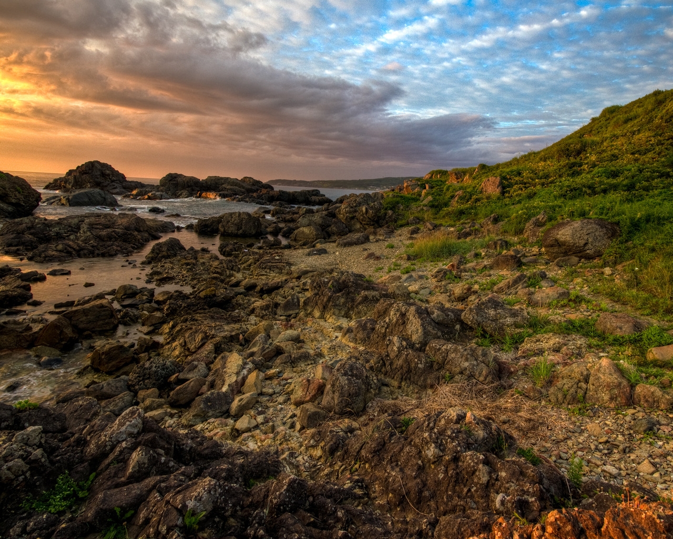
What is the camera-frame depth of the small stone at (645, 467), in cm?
432.0
